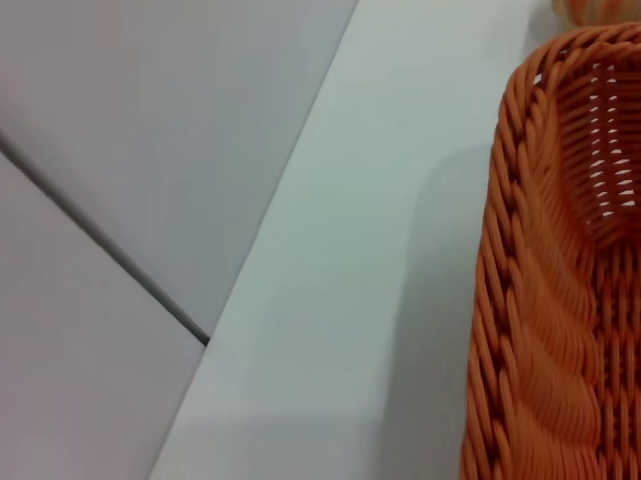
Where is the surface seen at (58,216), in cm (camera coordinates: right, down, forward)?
(-8.0, -0.7, 20.5)

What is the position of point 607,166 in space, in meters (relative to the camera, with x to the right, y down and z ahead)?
(0.106, -0.027, 0.248)

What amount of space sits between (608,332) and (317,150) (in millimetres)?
167

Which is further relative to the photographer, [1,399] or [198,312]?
[198,312]

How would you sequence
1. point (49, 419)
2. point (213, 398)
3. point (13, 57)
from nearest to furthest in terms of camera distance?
point (13, 57), point (49, 419), point (213, 398)

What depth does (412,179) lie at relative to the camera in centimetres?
32.5

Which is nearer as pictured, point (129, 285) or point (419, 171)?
point (129, 285)

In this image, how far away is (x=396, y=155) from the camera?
0.334 metres

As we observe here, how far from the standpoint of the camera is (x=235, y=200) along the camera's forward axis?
305 mm

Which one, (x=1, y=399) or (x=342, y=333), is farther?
(x=342, y=333)

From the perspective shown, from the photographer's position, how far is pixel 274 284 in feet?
1.031

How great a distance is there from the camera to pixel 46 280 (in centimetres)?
20.6

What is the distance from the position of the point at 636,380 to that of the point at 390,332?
9.7 cm

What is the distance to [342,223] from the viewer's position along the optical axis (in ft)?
1.056

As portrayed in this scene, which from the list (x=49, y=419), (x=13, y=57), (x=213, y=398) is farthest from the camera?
(x=213, y=398)

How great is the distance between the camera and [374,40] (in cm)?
37.4

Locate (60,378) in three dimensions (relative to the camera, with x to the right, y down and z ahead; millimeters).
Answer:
(-86, 46, 222)

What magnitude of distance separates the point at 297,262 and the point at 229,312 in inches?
1.56

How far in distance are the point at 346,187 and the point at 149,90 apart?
0.413 feet

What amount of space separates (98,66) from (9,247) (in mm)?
62

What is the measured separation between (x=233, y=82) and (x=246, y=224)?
7.1 centimetres

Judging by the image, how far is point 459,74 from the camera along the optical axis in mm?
350

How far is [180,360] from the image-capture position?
0.955 feet
